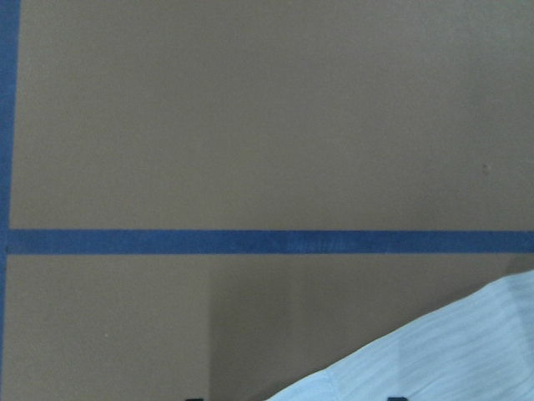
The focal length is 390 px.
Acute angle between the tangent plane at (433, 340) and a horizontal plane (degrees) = 3
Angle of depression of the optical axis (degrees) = 83
